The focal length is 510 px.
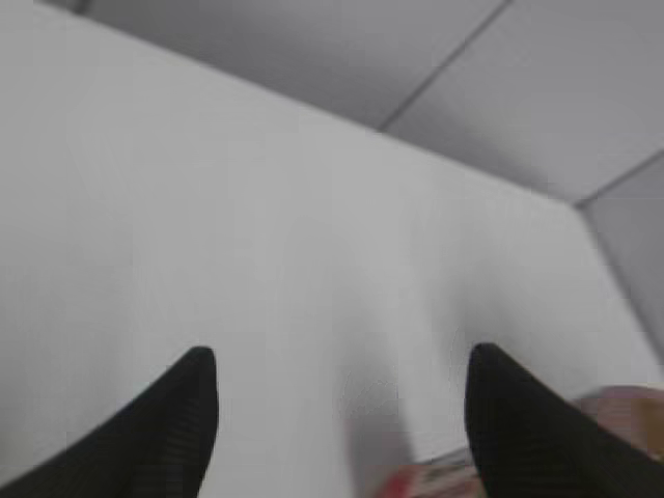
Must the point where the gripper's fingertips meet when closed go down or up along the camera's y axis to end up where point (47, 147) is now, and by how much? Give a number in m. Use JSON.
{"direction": "up", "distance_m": 0.086}

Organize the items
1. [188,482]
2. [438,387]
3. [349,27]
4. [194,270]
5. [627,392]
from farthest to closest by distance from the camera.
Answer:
[349,27], [438,387], [194,270], [627,392], [188,482]

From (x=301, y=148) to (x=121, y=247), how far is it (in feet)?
0.65

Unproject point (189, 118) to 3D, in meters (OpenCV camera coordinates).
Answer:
(-0.110, -0.087, 0.393)

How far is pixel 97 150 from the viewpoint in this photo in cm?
32.9

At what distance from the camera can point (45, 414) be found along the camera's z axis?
23.9 centimetres

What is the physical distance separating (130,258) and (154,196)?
0.167ft

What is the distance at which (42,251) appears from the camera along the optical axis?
27.6 centimetres

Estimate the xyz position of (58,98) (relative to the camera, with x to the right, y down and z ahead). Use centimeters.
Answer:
(-17.7, -8.6, 33.3)

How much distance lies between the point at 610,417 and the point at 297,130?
1.095ft

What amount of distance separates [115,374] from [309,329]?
0.13 meters

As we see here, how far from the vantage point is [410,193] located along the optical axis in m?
0.53

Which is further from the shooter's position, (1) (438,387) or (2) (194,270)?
(1) (438,387)

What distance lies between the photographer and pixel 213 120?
40.8 cm

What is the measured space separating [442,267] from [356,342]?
6.12 inches

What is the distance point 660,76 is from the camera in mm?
681

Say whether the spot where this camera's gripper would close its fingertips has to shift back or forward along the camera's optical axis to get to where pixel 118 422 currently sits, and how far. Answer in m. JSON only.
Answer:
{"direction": "back", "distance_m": 0.035}

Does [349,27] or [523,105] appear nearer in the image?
[349,27]

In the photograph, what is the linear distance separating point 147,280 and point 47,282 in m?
0.05

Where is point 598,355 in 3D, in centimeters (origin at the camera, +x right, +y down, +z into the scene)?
(30.5, 14.2, 59.0)

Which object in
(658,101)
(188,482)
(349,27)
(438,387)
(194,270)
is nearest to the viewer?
(188,482)

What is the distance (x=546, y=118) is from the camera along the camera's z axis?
73.6cm

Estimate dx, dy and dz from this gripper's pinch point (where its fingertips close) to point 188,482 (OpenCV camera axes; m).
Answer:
(-0.030, 0.013, -0.022)

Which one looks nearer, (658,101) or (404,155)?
(404,155)

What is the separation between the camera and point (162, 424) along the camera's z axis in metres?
0.09

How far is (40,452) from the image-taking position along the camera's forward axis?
0.23m

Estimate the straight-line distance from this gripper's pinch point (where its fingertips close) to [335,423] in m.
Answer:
0.23
